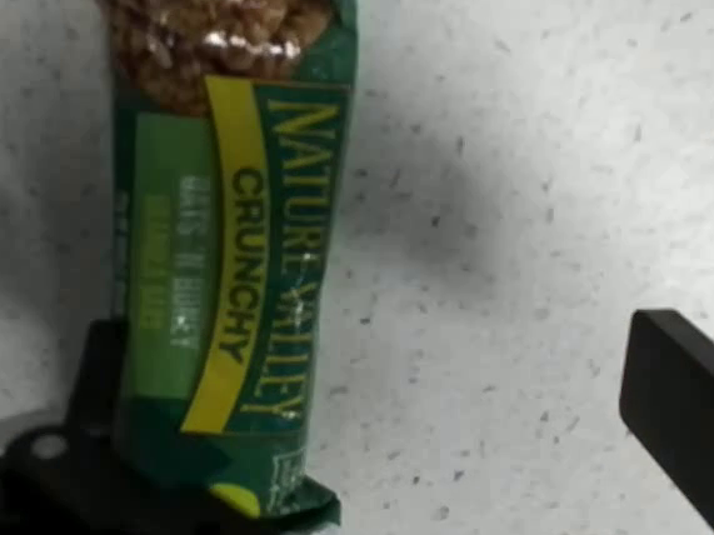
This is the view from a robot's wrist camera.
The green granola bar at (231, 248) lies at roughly 156 millimeters from the camera.
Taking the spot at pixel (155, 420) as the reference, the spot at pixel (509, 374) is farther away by 40 millimeters.
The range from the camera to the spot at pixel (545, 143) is 188 millimeters.
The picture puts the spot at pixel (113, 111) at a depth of 150 millimeters.
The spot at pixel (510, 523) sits 219 millimeters from the camera.
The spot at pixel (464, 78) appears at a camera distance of 180 millimeters.
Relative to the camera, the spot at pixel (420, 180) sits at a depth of 185 millimeters.
